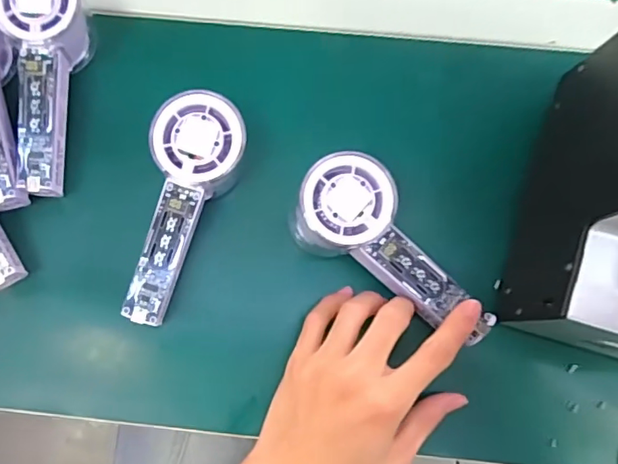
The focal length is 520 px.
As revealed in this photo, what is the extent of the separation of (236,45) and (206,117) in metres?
0.108

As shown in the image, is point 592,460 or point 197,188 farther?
point 592,460

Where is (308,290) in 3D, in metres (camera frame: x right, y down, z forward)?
(-0.003, 0.048, 0.426)

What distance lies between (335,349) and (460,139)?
0.680ft

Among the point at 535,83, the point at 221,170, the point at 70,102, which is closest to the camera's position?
the point at 221,170

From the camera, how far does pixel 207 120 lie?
0.327m

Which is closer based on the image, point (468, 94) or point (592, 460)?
point (592, 460)

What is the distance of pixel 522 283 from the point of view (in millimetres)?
368

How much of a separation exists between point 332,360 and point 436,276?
0.088 meters

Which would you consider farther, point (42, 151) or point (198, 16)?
point (198, 16)

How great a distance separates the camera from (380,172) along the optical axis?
1.111 feet

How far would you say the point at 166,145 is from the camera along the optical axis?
323mm

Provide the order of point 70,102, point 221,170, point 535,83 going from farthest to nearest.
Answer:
point 535,83
point 70,102
point 221,170

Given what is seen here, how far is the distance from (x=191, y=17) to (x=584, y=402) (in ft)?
1.269

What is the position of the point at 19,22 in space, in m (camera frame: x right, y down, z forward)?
(-0.189, -0.137, 0.328)

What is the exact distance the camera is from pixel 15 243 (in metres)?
0.348

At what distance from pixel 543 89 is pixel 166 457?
0.412 metres

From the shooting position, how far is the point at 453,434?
392mm

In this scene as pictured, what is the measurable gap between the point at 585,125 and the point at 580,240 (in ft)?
0.268

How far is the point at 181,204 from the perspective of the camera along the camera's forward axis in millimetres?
331

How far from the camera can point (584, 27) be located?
453 mm

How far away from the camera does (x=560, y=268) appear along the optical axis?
0.332 meters

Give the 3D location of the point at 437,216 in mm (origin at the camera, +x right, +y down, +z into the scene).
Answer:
(95, -10, 438)
